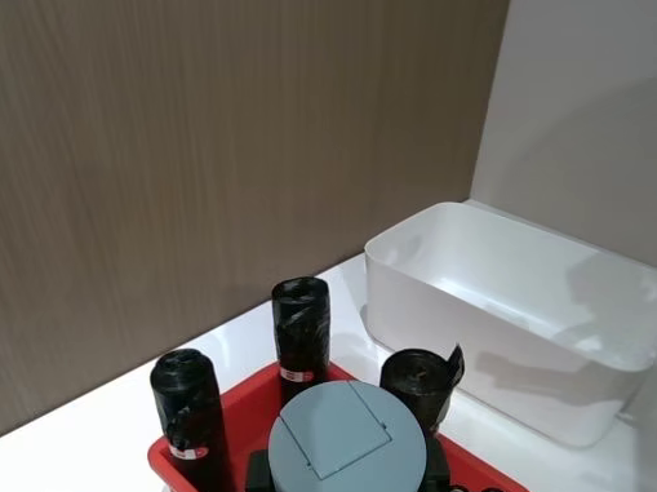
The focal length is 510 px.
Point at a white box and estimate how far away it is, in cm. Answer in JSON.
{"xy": [559, 323], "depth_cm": 62.6}
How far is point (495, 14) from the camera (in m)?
0.749
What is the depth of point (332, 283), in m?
0.711
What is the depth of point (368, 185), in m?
0.720
